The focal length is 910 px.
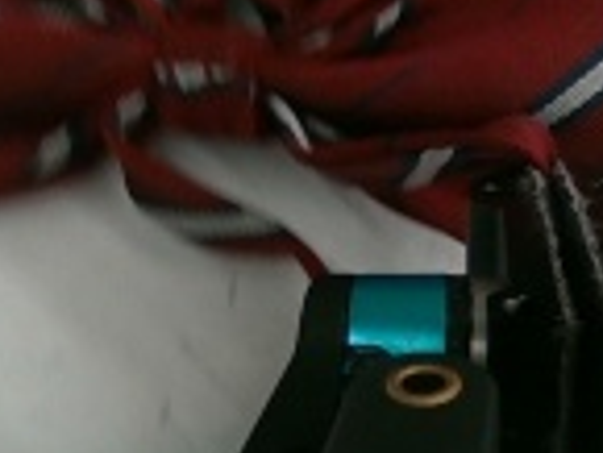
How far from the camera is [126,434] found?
143mm

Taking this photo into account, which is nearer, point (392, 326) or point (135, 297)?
point (392, 326)

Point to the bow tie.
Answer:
(201, 60)

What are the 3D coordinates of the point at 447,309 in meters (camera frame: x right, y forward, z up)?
(0.014, 0.085, -0.008)

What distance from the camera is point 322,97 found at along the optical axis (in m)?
0.144

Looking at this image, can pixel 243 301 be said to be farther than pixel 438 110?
Yes

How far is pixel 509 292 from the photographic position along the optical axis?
0.082 m

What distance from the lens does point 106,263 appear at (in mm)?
151

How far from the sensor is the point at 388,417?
0.065 meters

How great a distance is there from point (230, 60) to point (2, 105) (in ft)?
0.116

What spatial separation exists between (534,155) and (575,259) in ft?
0.113

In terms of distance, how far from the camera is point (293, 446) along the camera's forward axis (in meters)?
0.074

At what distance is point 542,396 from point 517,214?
23 millimetres

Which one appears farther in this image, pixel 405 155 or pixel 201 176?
pixel 201 176

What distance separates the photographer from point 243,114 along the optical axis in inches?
5.86

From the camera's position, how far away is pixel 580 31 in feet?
0.417

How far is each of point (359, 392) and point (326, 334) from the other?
0.056 ft

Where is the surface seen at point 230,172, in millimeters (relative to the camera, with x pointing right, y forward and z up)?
(-11, 157, 9)
